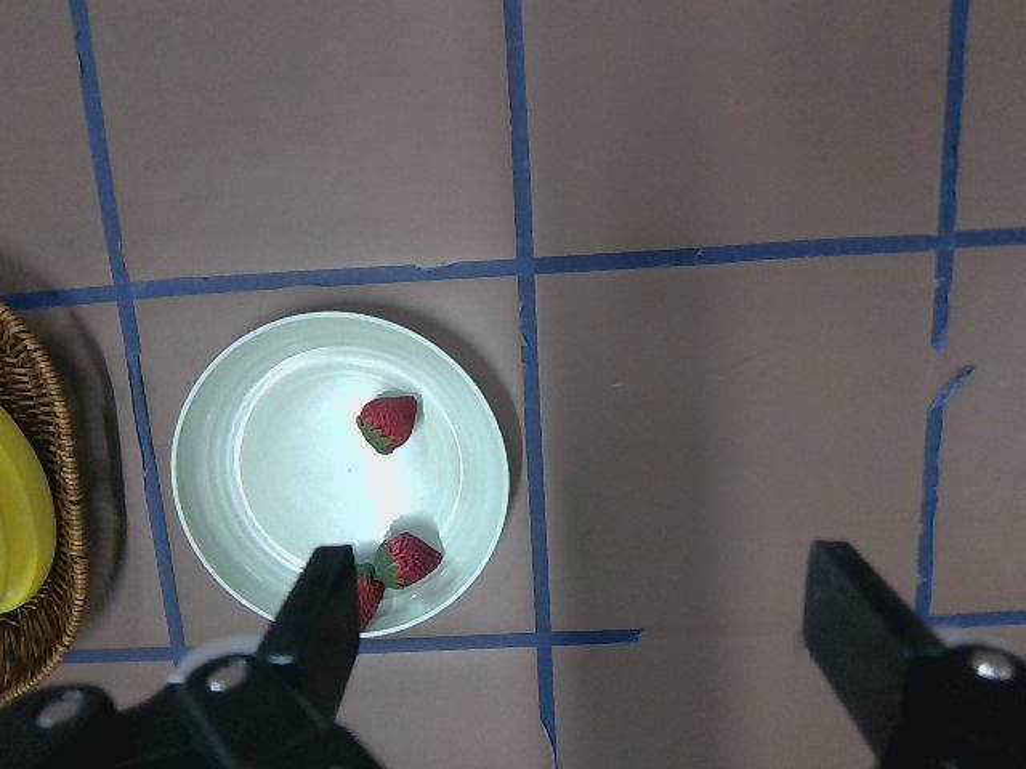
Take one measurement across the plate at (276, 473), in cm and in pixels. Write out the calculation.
Real size: about 19.9 cm
Edges: (173, 440), (508, 501)
Apparent size = sqrt((508 - 173)^2 + (501 - 440)^2) = 341 px
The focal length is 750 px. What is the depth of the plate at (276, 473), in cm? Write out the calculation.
Distance from the camera = focal length * real size / apparent size = 750 * 19.9 / 341 = 43.8 cm
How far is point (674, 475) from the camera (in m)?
0.459
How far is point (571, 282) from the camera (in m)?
0.436
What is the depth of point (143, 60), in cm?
41.6
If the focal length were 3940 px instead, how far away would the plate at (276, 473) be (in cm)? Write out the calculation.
Distance from the camera = focal length * real size / apparent size = 3940 * 19.9 / 341 = 229.9 cm
